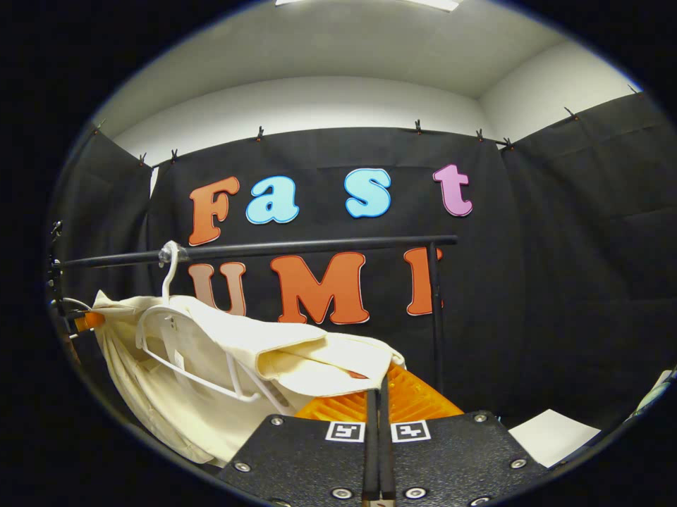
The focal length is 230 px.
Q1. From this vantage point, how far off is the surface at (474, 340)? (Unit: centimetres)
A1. 81.9 centimetres

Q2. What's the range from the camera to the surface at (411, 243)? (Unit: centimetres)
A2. 34.9 centimetres

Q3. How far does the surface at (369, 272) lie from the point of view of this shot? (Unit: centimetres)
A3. 87.1 centimetres

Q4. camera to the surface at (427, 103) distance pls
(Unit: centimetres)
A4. 106.3 centimetres

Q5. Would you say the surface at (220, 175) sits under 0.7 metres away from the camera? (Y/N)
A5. N

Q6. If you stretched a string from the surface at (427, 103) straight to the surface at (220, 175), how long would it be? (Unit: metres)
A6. 1.326 metres

